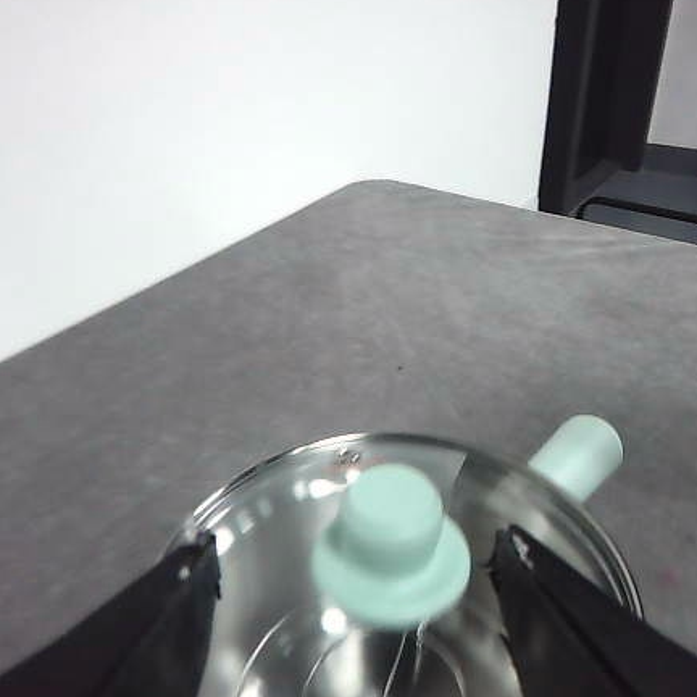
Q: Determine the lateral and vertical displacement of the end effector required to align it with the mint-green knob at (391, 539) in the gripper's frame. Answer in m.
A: right by 0.008 metres; down by 0.048 metres
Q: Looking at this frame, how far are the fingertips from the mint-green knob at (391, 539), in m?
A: 0.092 metres
